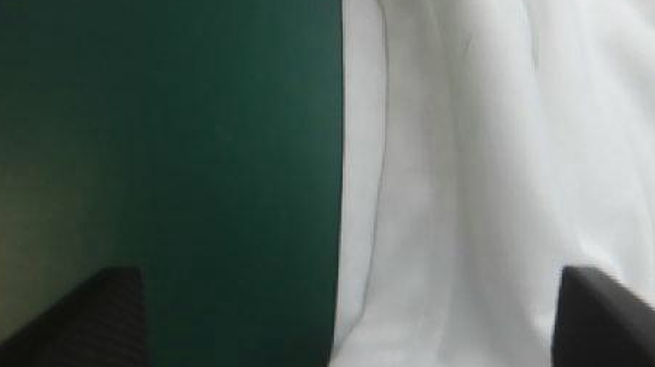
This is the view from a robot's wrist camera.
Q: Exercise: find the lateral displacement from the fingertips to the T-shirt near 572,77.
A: Right: 6.2 cm.
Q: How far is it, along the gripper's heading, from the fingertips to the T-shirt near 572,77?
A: 9.1 cm.
